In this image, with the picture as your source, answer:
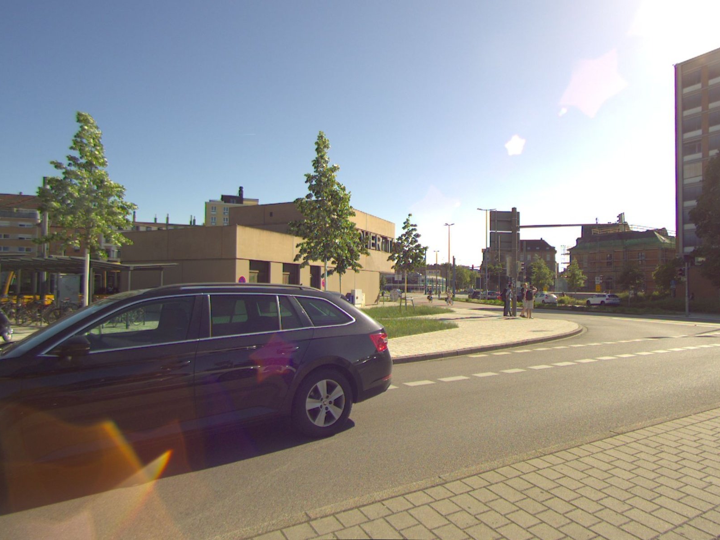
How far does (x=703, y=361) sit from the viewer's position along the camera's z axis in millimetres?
8362

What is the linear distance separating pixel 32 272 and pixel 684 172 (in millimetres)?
85886

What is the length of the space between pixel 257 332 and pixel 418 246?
2292 centimetres

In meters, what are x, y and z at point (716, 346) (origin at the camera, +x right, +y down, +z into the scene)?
(8.55, 1.76, 10.29)

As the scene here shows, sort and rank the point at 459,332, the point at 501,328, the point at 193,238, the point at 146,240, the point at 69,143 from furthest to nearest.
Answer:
1. the point at 146,240
2. the point at 193,238
3. the point at 501,328
4. the point at 459,332
5. the point at 69,143

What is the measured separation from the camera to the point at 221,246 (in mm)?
23791

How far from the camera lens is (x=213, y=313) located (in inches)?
170

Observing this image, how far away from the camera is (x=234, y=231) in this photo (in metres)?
23.5

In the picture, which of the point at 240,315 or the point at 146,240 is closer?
the point at 240,315

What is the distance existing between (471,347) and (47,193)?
1108 cm

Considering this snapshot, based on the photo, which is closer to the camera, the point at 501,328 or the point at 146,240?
the point at 501,328

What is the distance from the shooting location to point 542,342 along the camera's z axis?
11.5 meters

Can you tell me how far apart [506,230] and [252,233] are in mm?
14757

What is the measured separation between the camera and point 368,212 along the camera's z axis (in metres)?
38.2

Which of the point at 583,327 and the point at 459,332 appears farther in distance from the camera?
the point at 583,327

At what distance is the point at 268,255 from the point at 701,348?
2090 centimetres

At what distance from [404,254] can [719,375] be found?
780 inches

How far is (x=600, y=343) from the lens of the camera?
1110 centimetres

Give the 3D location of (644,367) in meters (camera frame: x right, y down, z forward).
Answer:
(5.04, 1.67, 7.65)

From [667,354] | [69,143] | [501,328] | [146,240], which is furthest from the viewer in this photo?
[146,240]

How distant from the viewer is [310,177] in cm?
1410

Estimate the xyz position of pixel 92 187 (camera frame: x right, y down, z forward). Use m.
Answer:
(-7.07, -2.09, 12.01)

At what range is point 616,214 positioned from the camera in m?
28.2
